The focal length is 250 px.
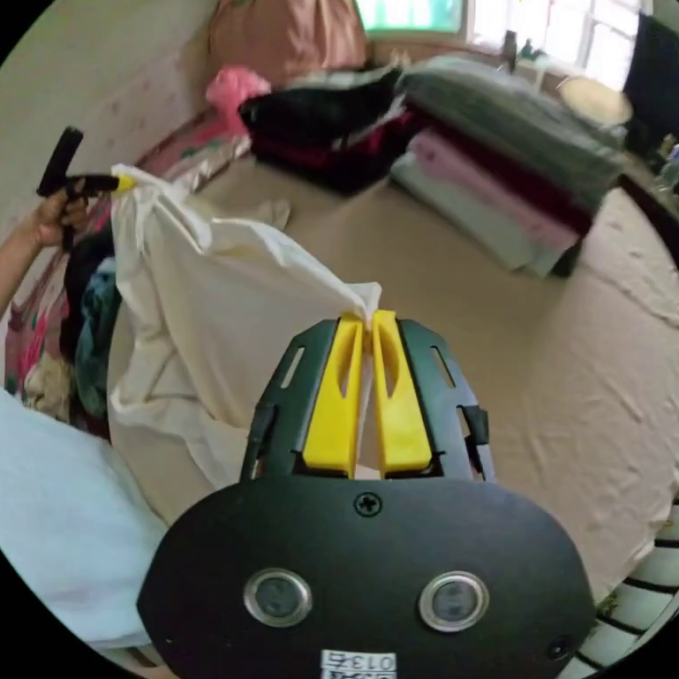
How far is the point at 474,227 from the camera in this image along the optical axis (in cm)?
36.2

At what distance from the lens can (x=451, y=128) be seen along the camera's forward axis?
28.3 cm

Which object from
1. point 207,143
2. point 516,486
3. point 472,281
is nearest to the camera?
point 516,486

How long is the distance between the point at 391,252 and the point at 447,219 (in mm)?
137

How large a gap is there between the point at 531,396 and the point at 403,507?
0.345 metres

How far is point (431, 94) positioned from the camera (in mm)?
254

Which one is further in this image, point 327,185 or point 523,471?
point 327,185

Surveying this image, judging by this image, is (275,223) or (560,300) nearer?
(560,300)

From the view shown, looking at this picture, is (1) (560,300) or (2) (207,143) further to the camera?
(2) (207,143)

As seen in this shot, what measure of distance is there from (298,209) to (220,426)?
424 millimetres

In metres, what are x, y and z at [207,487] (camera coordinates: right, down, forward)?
(-0.202, 0.226, 0.313)

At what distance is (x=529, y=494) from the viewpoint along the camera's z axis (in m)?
0.233

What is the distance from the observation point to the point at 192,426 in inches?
13.73

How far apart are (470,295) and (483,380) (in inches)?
5.26

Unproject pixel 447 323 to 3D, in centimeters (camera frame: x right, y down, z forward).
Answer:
(15.5, -2.1, 33.5)

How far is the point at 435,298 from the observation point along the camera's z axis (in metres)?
0.351

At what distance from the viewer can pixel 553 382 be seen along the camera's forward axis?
0.899ft

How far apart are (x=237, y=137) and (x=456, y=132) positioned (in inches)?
34.86

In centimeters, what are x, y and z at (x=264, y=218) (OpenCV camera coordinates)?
(-16.2, -24.8, 46.9)

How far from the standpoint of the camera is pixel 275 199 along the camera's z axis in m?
0.490

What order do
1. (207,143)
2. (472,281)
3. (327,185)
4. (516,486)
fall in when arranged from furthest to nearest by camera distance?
(207,143) → (327,185) → (472,281) → (516,486)

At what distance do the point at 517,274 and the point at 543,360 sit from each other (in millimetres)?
154

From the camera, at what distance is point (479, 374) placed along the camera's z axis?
303 mm
